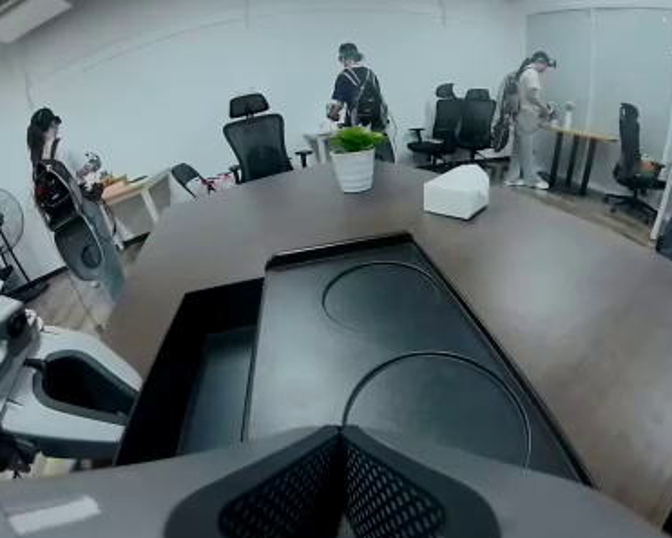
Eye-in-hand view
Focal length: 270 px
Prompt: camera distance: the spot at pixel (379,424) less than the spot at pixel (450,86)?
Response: Yes

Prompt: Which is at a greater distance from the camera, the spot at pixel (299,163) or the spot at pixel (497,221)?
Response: The spot at pixel (299,163)

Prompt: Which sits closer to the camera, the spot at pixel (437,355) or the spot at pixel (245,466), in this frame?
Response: The spot at pixel (245,466)

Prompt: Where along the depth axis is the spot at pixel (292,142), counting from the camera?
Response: 305.0 centimetres

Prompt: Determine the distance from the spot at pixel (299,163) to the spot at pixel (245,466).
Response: 291.9 centimetres

